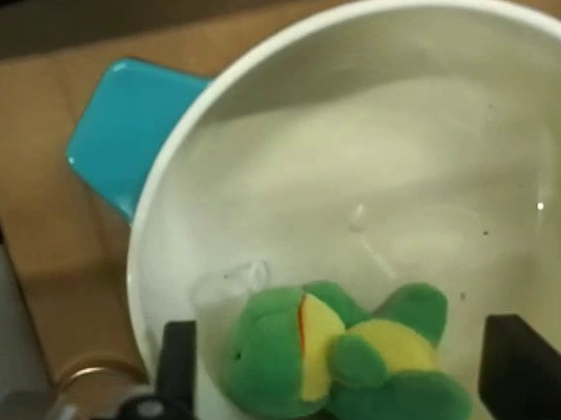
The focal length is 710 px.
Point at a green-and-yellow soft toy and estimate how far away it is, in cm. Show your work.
Location: (320, 355)
Opposite edges: (224, 360), (435, 363)
Span in pixels = sqrt((435 - 224)**2 + (363 - 360)**2) = 211 px
Physical span ~ 5.2 cm
Depth = focal length * physical span / span in pixels = 710 * 5.2 / 211 = 17.5 cm
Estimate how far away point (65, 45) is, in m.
0.201
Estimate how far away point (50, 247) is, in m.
0.219
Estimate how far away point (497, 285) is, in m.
0.195
